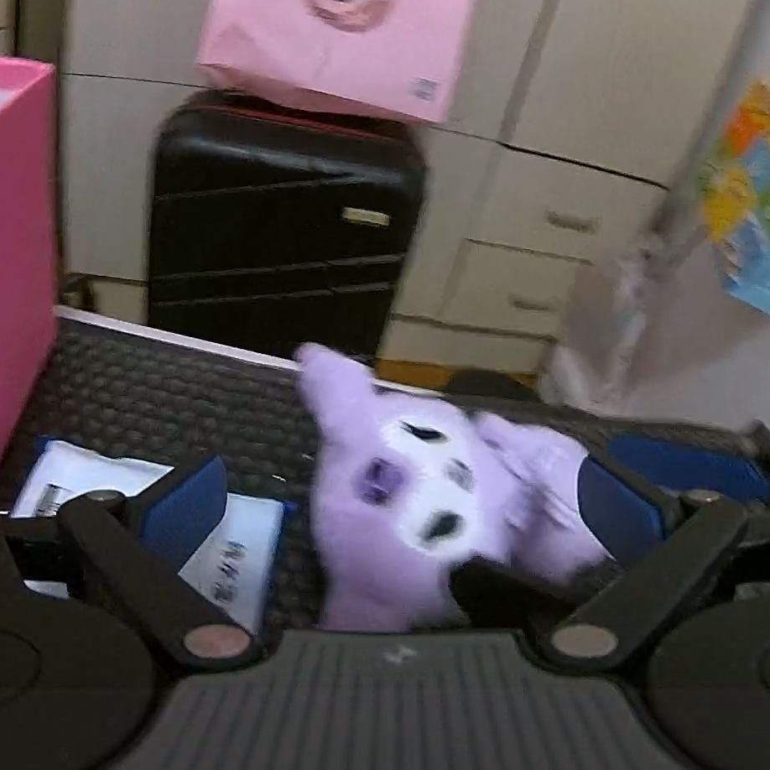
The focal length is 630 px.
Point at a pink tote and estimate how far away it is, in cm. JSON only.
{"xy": [339, 10], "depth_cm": 70.4}
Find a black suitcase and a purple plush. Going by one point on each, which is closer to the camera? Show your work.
Black suitcase: pixel (283, 218), depth ≈ 75.7 cm
Purple plush: pixel (409, 498), depth ≈ 17.3 cm
Comparison: 17.3 < 75.7
Answer: purple plush
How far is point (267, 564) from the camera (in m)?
0.17
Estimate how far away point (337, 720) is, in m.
0.05
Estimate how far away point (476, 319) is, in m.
1.21
